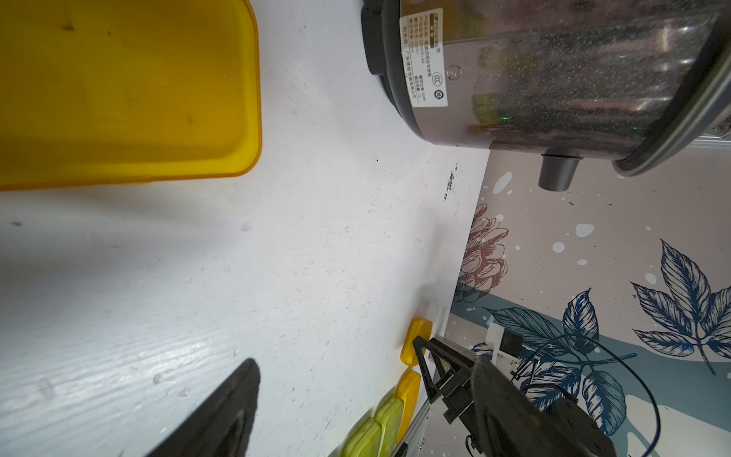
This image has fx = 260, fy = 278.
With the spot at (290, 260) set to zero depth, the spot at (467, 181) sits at 14 inches.
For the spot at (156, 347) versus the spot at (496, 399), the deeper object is the spot at (156, 347).
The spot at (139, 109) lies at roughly 4 inches from the camera.
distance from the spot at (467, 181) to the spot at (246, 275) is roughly 19 inches
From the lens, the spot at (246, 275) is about 6 inches away.
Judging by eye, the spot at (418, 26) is 6 inches from the camera.
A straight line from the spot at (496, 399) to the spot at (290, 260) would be 5 inches long.
